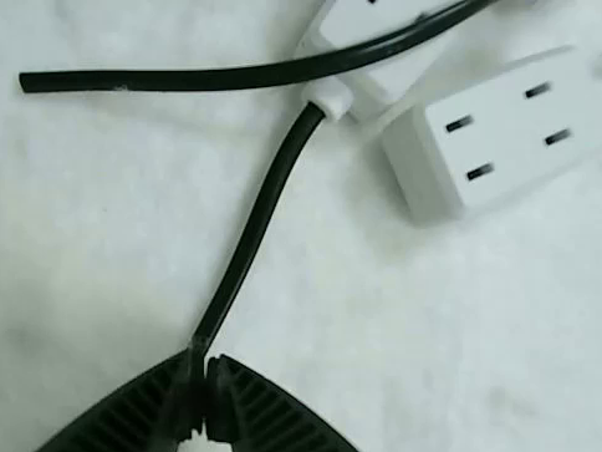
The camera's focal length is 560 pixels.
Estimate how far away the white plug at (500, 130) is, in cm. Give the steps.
Actual span: about 2.6 cm
Edges: (480, 83), (526, 189)
Span in pixels = sqrt((526 - 480)^2 + (189 - 83)^2) = 116 px
Distance = focal length * actual span / span in pixels = 560 * 2.6 / 116 = 12.6 cm
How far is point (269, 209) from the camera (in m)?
0.14
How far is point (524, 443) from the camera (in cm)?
14.4
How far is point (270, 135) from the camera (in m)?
0.14
